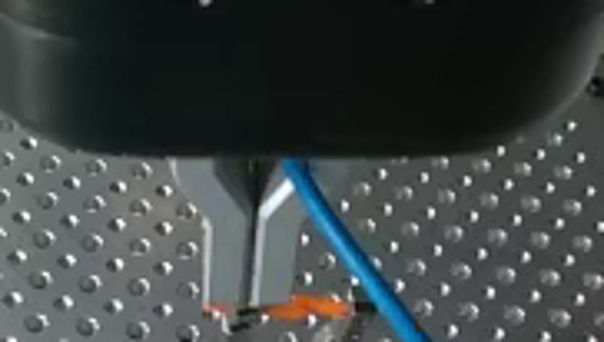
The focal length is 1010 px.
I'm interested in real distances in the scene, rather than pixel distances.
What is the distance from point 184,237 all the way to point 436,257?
4.36 inches

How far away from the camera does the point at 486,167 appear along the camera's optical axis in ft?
1.603

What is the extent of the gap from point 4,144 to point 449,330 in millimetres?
206

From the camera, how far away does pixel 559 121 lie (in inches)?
20.40

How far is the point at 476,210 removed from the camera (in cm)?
46.9

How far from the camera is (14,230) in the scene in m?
0.403

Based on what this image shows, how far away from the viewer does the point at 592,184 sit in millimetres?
497

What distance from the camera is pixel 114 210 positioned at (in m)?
0.421

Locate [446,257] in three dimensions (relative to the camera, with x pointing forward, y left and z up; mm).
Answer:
(449, -62, -38)

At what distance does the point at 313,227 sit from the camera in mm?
441

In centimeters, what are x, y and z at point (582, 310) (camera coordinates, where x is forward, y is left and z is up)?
(44.9, -11.9, -6.0)

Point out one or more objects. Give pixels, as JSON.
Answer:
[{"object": "orange-tabbed fork clip", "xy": [287, 307]}]

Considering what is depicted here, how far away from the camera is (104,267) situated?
0.403 m
